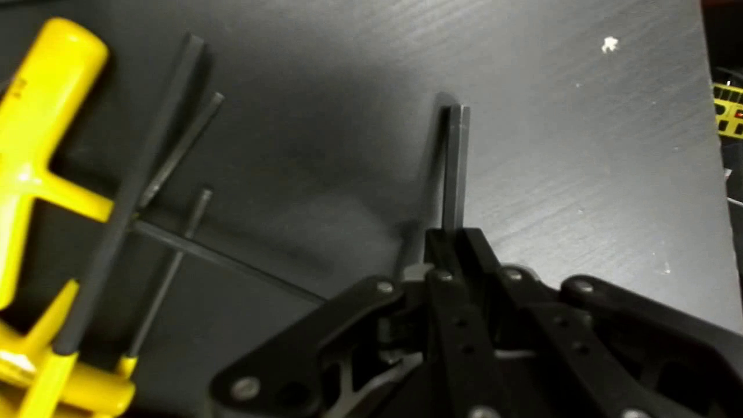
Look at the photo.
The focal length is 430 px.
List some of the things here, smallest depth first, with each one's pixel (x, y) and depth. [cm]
- yellow handle hex key: [62, 64]; 12.9 cm
- yellow handle hex key: [42, 397]; 14.7 cm
- yellow handle hex key: [126, 365]; 18.0 cm

